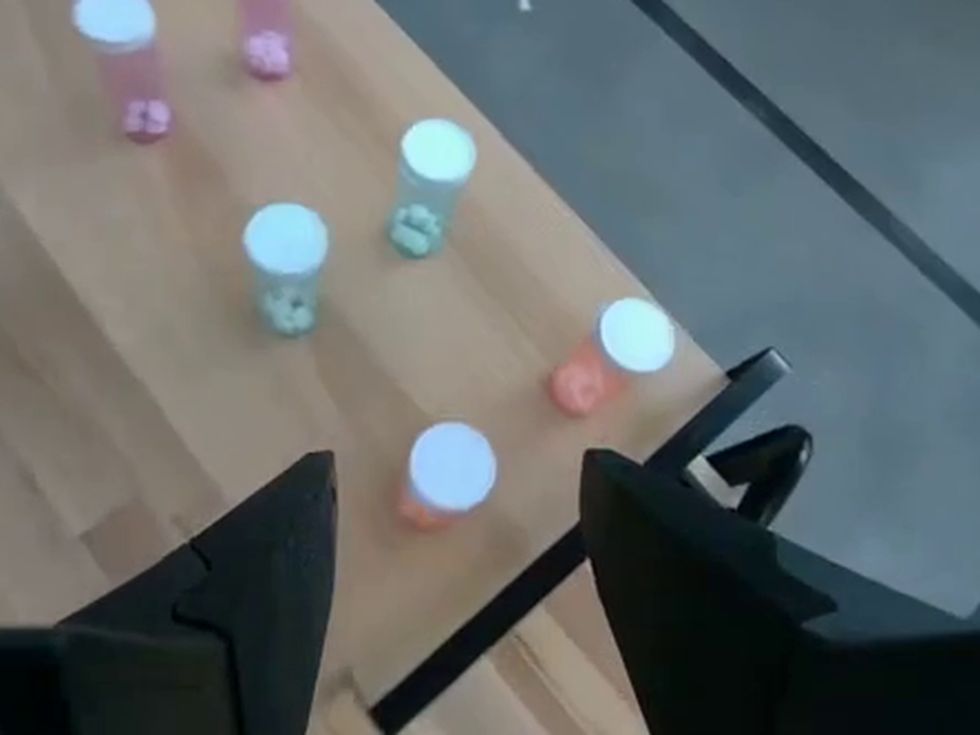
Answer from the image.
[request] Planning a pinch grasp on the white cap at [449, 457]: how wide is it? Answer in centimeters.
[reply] 2.6 cm.
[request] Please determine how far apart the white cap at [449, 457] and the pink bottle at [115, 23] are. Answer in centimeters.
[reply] 19.6 cm.
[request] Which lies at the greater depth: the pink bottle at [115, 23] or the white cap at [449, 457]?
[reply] The pink bottle.
